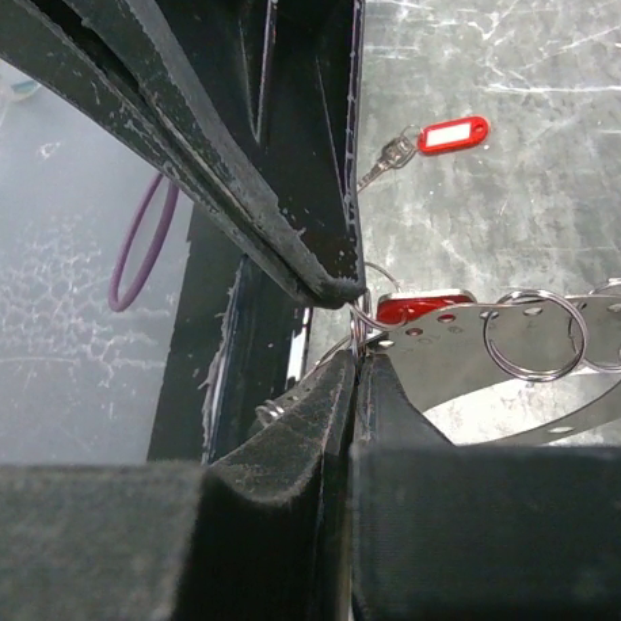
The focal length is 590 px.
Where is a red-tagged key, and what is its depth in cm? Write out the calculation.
Location: (450, 136)
Edges: (418, 143), (488, 128)
Apparent size = √((488 − 418)² + (143 − 128)²) = 72 px
Actual size ≈ 4.8 cm
Depth = focal length × actual size ÷ apparent size = 590 × 4.8 ÷ 72 = 39.3 cm
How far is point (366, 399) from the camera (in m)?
0.108
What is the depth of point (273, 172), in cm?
11.8
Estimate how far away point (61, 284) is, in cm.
52.8
